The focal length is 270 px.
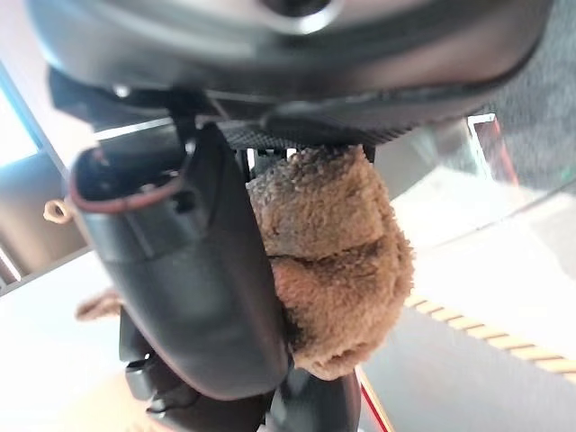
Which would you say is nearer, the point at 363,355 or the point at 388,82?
the point at 388,82

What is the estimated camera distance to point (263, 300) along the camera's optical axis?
7.2 cm

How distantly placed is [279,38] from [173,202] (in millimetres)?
33

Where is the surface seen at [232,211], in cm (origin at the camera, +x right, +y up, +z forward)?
(-1.2, 0.3, 6.1)

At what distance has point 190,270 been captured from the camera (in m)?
0.061

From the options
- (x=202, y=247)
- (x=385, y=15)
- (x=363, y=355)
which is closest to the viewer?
(x=385, y=15)

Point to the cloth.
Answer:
(334,260)

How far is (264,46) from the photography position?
1.57 inches

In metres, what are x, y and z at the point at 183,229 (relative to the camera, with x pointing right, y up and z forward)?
(-0.021, -0.001, 0.055)

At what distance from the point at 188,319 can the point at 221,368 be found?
0.020 metres

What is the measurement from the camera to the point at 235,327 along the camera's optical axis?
0.070 meters

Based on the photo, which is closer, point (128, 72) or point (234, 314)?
point (128, 72)

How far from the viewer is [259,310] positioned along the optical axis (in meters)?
0.071

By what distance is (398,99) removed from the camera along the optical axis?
5.1cm

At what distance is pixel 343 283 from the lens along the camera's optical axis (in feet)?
0.241

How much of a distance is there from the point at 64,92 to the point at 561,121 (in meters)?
0.290

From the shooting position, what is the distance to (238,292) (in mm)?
66
